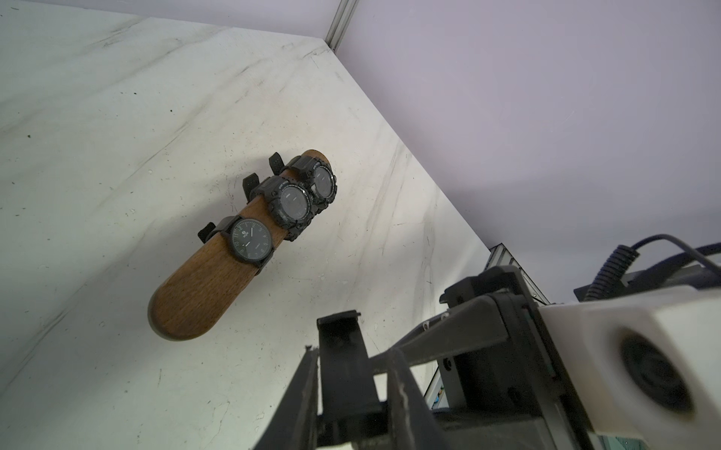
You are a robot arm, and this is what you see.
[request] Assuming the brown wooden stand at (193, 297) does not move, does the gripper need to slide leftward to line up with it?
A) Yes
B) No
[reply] A) Yes
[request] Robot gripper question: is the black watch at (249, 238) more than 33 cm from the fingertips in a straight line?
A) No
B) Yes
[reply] A) No
